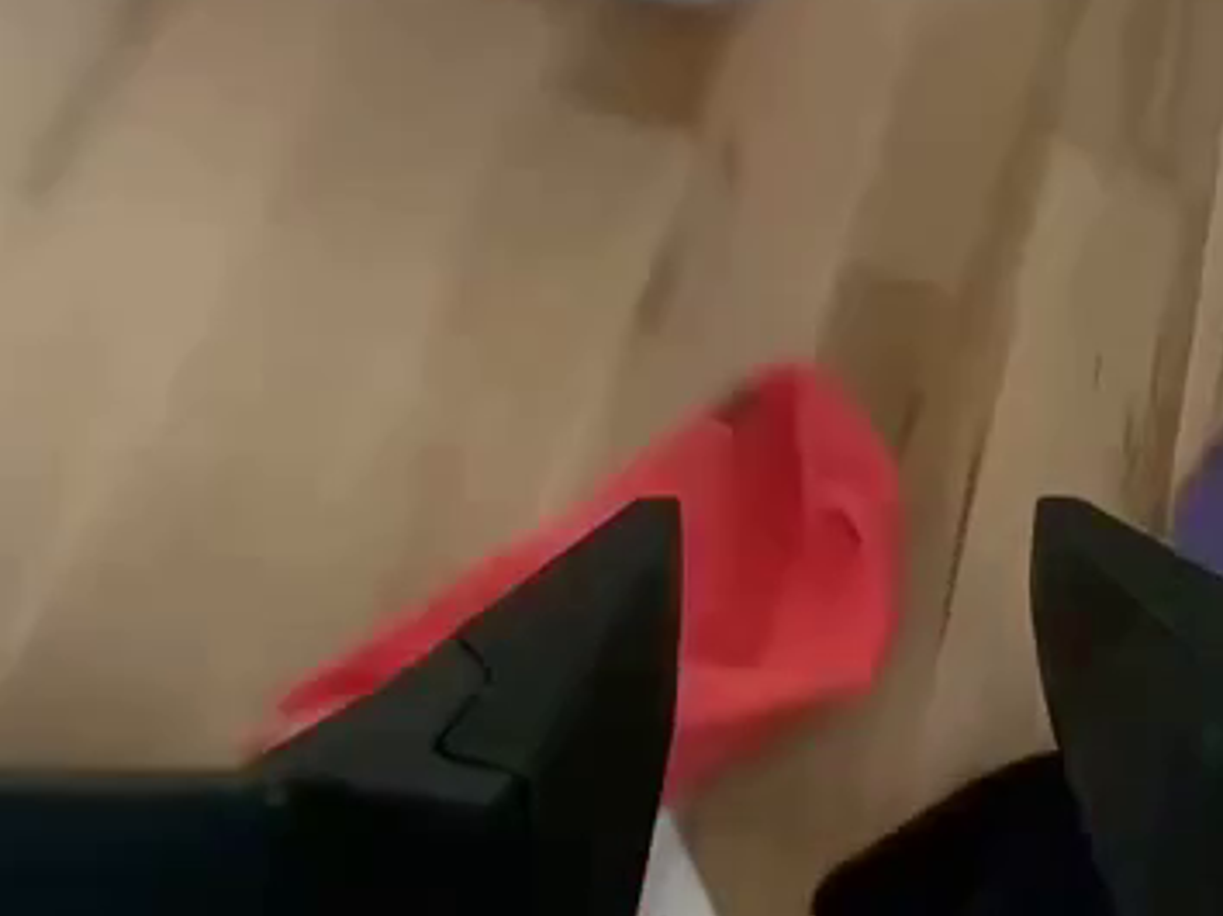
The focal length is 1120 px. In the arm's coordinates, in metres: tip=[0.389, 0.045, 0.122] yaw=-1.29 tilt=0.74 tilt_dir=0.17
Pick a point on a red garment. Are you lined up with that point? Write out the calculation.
Red garment: at (730, 558)
Where the gripper would land, going straight down: (766, 681)
Offset right in the image ≈ -0.006 m
Offset up in the image ≈ 0.025 m
Image right, in the arm's axes = (cos(yaw), sin(yaw)) = (cos(-1.29), sin(-1.29)) = (0.277, -0.961)
Image up, in the arm's axes = (-sin(yaw), cos(yaw)) = (0.961, 0.277)
Move = offset right × image right + offset up × image up = -0.006 × (0.277, -0.961) + 0.025 × (0.961, 0.277) = (0.022, 0.013) m
New position = tip + move = (0.389, 0.045) + (0.022, 0.013) = (0.411, 0.058) m
Length of the move = √(0.022² + 0.013²) = 0.026 m
Lined up (within 0.02 m)? 0.026 ≥ 0.02, so no
